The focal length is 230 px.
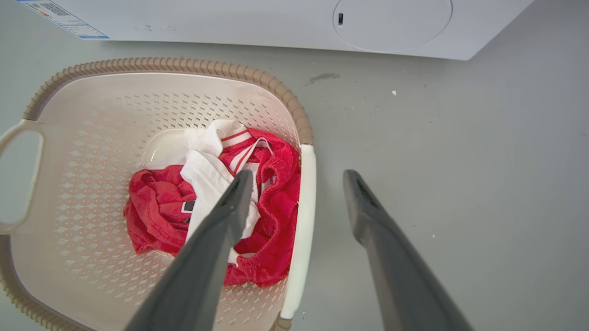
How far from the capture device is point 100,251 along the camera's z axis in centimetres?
29.7

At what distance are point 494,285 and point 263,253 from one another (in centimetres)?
28.4

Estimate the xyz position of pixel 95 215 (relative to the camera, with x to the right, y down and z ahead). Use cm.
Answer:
(-27.2, 7.2, 30.4)

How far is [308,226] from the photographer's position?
0.170 m

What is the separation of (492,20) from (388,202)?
0.222m

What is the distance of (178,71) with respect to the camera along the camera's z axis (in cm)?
23.1

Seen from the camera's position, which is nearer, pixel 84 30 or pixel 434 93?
pixel 434 93

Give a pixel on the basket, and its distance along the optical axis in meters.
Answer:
(92, 115), 0.276 meters

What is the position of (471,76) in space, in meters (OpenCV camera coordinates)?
(0.243, -0.119, 0.302)

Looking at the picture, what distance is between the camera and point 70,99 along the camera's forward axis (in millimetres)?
246

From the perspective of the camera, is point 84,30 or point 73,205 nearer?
point 73,205

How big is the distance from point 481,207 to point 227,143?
0.336 m

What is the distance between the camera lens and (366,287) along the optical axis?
0.291 metres

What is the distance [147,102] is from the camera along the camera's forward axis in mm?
286

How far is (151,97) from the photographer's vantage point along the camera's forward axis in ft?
0.900

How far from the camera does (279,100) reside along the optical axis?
0.682 ft

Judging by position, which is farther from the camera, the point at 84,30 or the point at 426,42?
the point at 84,30

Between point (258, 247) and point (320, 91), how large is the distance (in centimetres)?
23.2
